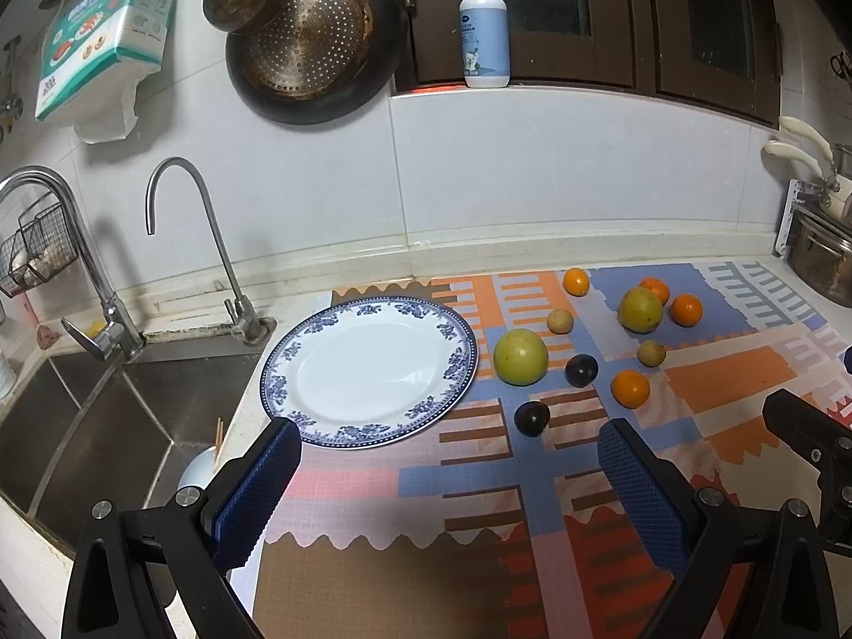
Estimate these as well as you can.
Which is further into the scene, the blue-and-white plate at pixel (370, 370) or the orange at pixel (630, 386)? The blue-and-white plate is more distant.
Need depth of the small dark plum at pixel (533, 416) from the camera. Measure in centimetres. Roughly 26.4 cm from the viewpoint.
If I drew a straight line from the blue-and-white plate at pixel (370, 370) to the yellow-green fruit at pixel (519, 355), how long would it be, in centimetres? About 14.6 cm, straight-line.
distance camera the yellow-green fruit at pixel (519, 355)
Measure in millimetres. About 300 mm from the camera.
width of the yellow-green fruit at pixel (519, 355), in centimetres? Looks like 4.8 cm.
